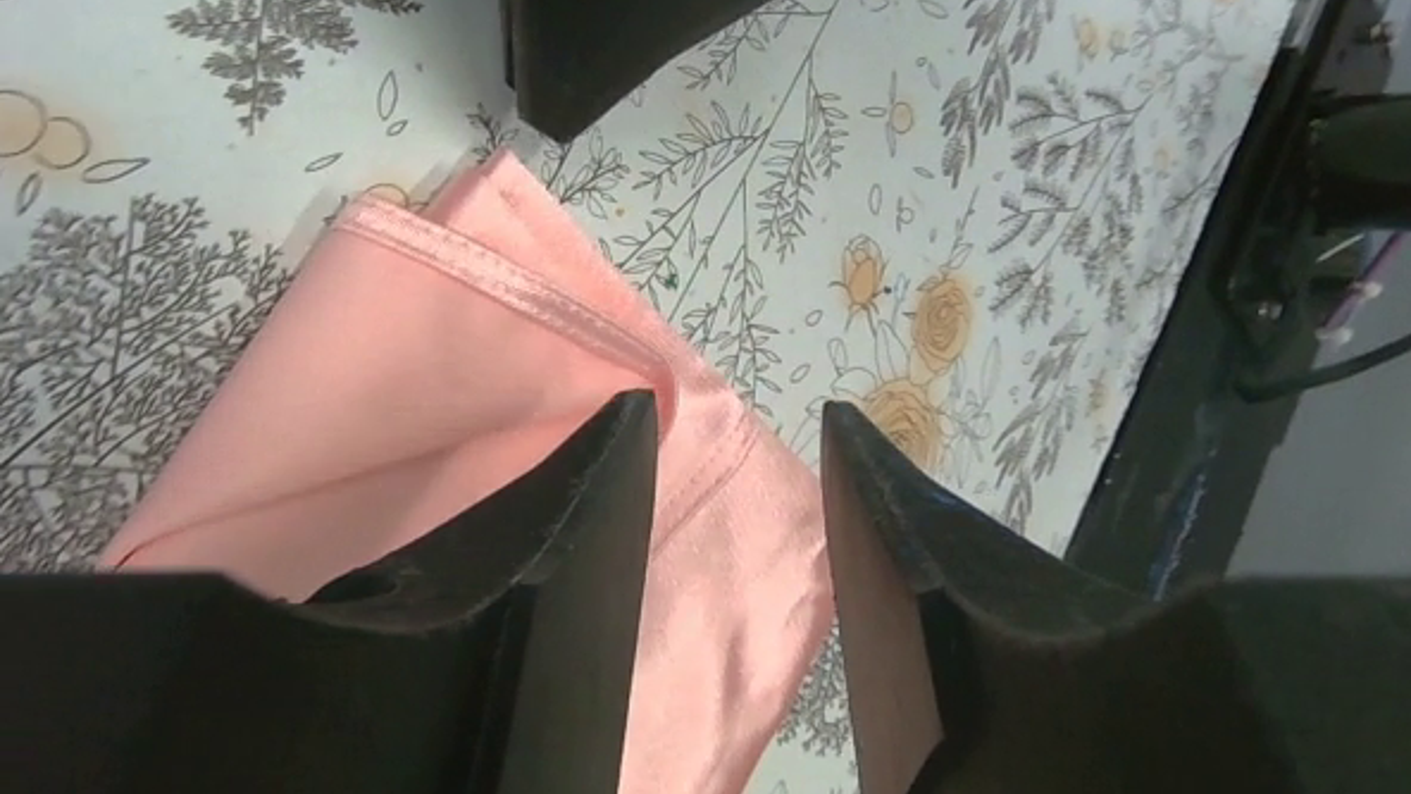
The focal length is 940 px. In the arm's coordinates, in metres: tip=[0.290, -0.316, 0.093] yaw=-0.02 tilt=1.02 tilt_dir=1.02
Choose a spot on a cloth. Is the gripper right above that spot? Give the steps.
Cloth: pixel (442, 344)
Spot straight below the gripper: (570, 382)
Offset right in the picture ≈ -0.026 m
Offset up in the picture ≈ 0.008 m
Picture right, in the arm's axes = (cos(yaw), sin(yaw)) = (cos(-0.02), sin(-0.02)) = (1.000, -0.020)
Picture up, in the arm's axes = (-sin(yaw), cos(yaw)) = (0.020, 1.000)
Move = offset right * picture right + offset up * picture up = -0.026 * (1.000, -0.020) + 0.008 * (0.020, 1.000) = (-0.026, 0.009) m
Target = tip + move = (0.290, -0.316) + (-0.026, 0.009) = (0.264, -0.307) m
Distance to move = sqrt((-0.026)^2 + 0.009^2) = 0.028 m
Lined up (within 0.02 m)? 0.028 >= 0.02, so no
